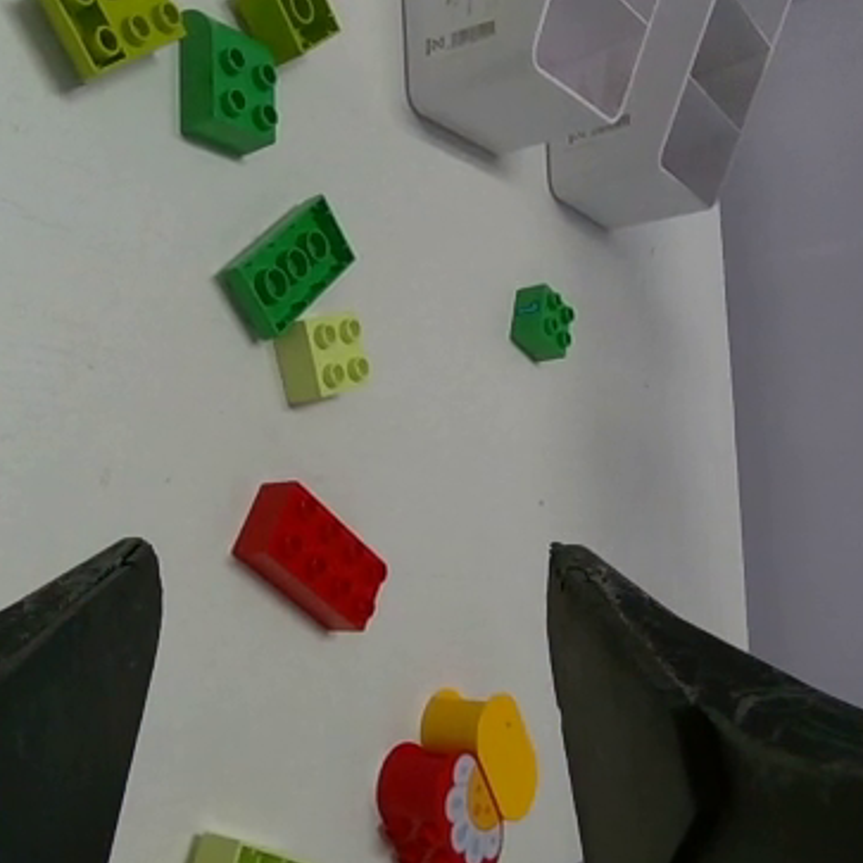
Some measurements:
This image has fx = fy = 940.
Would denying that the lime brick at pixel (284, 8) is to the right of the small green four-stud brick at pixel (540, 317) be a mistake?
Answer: no
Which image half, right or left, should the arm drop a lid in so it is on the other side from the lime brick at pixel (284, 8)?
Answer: right
